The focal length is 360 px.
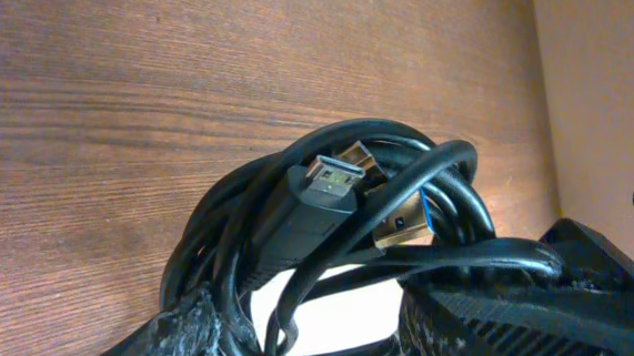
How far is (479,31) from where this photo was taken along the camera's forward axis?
21.66 inches

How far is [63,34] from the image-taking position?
0.187m

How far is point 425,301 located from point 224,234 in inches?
1.96

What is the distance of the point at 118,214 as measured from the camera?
0.647ft

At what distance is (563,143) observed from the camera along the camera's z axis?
0.743 metres

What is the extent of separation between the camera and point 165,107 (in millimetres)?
220

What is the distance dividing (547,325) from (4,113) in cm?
23.8

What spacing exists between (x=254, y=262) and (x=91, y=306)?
0.147m

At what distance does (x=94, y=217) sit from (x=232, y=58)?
0.137 meters

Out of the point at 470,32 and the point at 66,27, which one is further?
the point at 470,32

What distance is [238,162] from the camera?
250mm

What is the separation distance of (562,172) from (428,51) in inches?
20.04

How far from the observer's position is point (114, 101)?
20.1 centimetres

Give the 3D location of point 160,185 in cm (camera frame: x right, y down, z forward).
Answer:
(-9.3, 0.5, 21.3)

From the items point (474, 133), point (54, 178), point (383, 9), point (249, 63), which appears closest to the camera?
point (54, 178)

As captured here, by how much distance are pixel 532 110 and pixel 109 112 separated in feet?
2.386

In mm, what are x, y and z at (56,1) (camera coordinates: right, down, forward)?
(-137, -92, 186)

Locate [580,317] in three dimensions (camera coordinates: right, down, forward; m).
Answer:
(0.079, 0.042, 0.107)

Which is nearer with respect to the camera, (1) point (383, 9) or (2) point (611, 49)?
(1) point (383, 9)

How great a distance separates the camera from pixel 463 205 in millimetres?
99

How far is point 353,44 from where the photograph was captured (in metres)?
0.345

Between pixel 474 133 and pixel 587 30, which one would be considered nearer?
pixel 474 133

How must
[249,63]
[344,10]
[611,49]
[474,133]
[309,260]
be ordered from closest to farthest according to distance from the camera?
[309,260]
[249,63]
[344,10]
[474,133]
[611,49]
